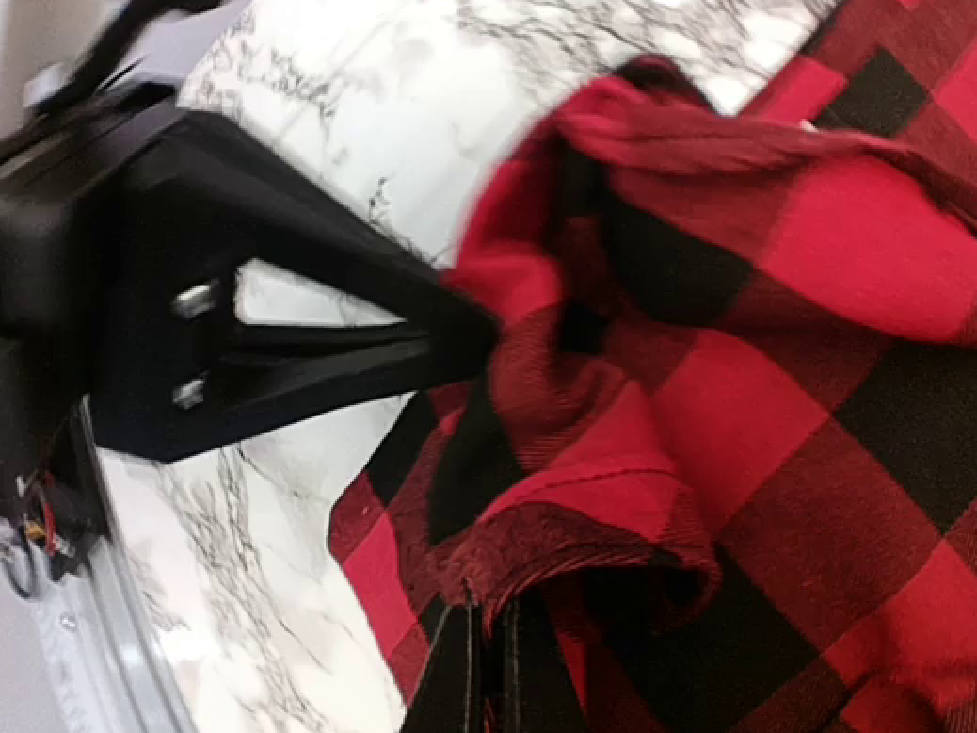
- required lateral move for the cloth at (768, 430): right
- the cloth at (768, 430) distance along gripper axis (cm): 4.4
